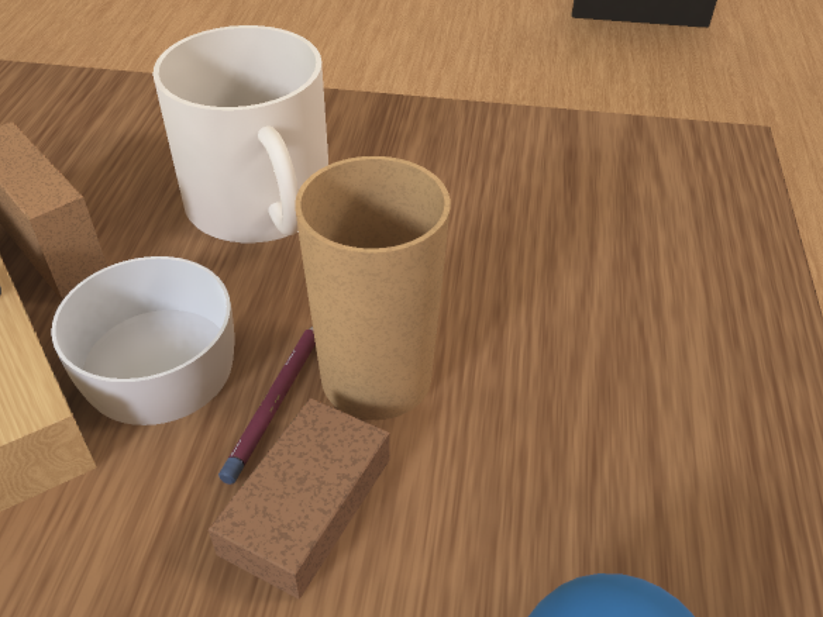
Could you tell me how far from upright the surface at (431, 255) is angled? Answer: approx. 2 deg
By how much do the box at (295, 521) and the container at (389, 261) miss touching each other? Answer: approx. 1.3 centimeters
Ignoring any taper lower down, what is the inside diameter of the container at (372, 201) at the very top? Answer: approx. 5.7 centimeters
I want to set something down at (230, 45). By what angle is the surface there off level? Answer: approx. 90 deg
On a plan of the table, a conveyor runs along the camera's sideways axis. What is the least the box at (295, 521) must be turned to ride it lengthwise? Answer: approx. 63 deg
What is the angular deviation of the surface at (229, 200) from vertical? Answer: approx. 0 deg
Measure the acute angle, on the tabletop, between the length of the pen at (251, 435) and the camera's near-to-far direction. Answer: approx. 18 deg
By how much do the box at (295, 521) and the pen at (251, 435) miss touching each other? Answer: approx. 1.3 centimeters
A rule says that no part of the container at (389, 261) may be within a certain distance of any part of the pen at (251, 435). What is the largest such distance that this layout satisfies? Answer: approx. 0.8 centimeters
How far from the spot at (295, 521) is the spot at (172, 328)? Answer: approx. 14.5 centimeters
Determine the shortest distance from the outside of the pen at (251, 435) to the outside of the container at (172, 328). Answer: approx. 2.3 centimeters
